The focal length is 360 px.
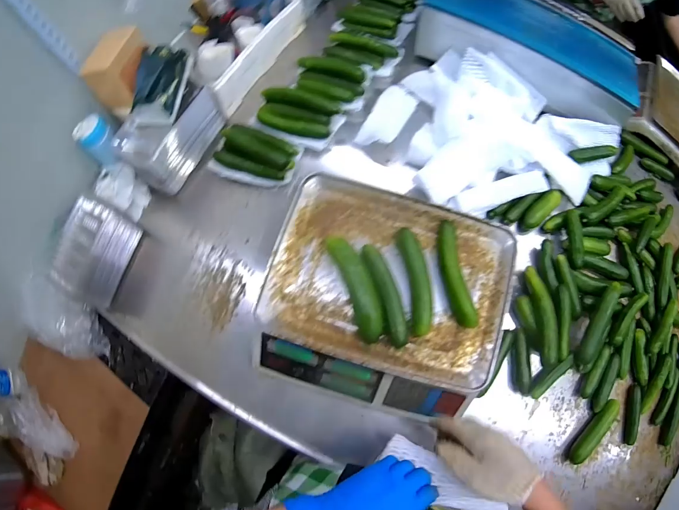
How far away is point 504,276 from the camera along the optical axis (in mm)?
475

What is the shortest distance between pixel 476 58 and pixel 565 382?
660mm

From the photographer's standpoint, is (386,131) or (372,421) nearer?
(372,421)

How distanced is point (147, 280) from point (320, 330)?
1.191 ft

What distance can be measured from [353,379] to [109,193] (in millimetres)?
593

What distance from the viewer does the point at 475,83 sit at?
649mm

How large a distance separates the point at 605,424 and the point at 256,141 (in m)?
0.821

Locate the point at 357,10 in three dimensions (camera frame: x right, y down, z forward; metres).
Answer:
(0.036, -0.605, 0.751)

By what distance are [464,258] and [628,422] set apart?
0.509 metres

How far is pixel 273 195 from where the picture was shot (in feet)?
2.167

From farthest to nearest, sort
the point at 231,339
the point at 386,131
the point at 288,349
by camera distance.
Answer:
the point at 386,131, the point at 231,339, the point at 288,349

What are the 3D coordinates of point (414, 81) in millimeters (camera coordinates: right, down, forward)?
(157, -370, 700)

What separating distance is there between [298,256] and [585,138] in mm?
626

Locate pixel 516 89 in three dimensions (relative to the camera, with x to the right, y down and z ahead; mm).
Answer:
(366, -347, 633)

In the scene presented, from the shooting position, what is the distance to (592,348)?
0.500 meters

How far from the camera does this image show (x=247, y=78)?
68.1 cm

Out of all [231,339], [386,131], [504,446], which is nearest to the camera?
[504,446]

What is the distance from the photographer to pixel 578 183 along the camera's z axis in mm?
585

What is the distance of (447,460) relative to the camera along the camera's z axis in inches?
13.48

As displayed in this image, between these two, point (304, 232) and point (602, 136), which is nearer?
point (304, 232)

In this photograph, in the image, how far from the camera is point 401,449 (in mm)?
392

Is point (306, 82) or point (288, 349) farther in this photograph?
point (306, 82)

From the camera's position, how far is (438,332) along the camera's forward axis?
0.467m
